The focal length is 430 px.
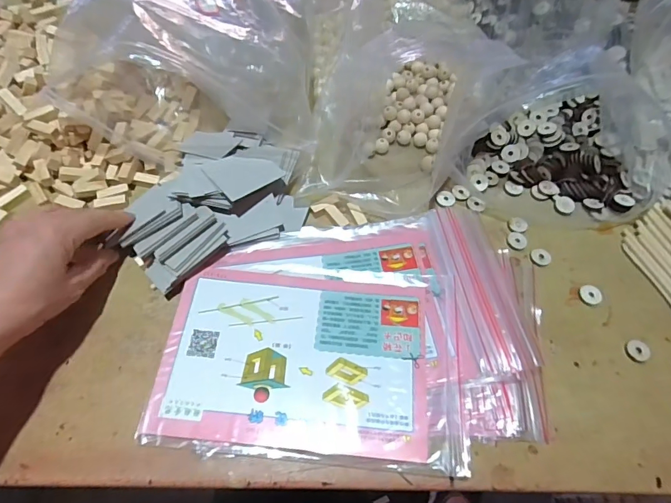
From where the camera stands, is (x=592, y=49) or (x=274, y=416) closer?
(x=274, y=416)

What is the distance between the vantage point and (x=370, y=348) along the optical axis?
35.6 centimetres

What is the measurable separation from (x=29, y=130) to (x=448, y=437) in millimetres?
486

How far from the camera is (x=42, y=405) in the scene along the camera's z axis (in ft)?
1.082

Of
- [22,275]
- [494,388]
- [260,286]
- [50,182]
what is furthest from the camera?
[50,182]

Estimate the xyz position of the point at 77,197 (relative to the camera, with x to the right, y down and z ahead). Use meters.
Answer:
(-0.255, -0.053, 0.421)

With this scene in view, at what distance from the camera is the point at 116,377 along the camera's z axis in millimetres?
343

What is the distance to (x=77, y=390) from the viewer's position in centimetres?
33.6

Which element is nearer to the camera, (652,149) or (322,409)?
(322,409)

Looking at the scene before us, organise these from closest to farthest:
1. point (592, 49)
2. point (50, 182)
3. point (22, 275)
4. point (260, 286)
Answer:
point (22, 275) → point (260, 286) → point (50, 182) → point (592, 49)

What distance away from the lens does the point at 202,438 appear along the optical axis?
31.7cm

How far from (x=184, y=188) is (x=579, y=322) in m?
0.383

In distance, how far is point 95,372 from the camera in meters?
0.344

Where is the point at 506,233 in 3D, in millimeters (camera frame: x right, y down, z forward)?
(170, -18, 426)

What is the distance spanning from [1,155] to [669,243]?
66.4 cm

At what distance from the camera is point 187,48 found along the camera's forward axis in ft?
1.218

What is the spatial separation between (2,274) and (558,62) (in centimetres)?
59.8

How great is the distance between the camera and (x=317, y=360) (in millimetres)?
349

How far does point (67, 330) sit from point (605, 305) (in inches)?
18.60

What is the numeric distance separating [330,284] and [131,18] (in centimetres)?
27.9

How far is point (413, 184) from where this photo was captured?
456mm

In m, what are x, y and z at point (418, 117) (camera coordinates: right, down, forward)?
(0.093, -0.151, 0.479)
